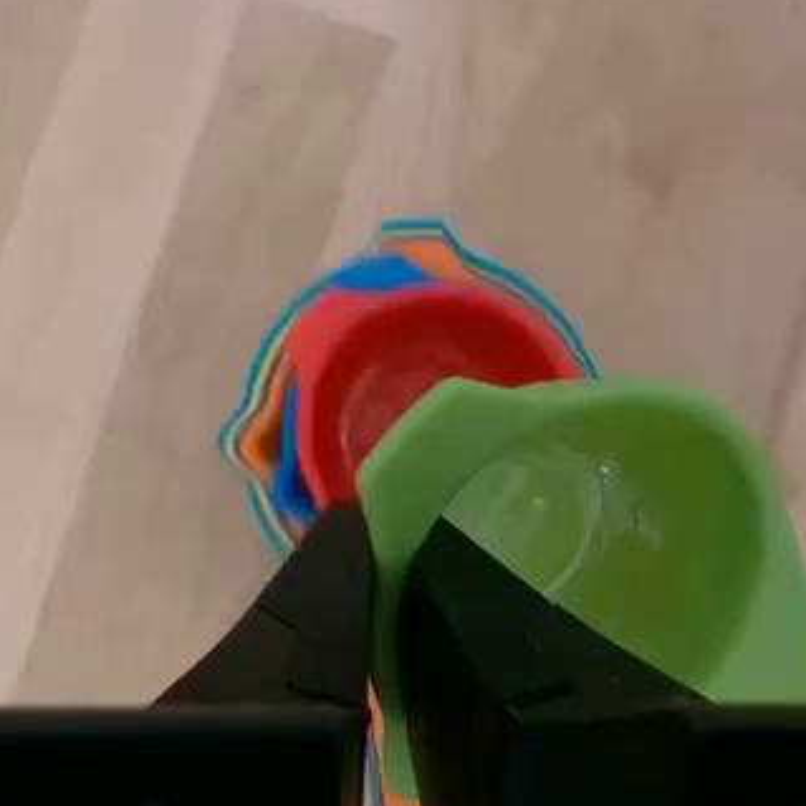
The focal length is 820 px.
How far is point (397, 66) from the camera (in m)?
0.251
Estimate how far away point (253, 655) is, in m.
0.066
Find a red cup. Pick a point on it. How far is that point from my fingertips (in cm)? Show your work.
Where the fingertips would meet: pixel (382, 550), depth ≈ 11.0 cm
Red cup: pixel (382, 344), depth ≈ 17.9 cm
Ahead = object depth − fingertip depth = 17.9 − 11.0 = 6.9 cm
Right of the fingertips ≈ 0.7 cm
Down from the fingertips ≈ -3.3 cm
Distance = √(ahead² + right² + down²) = √(6.9² + 0.7² + (-3.3)²) = 7.7 cm
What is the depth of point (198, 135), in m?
0.252
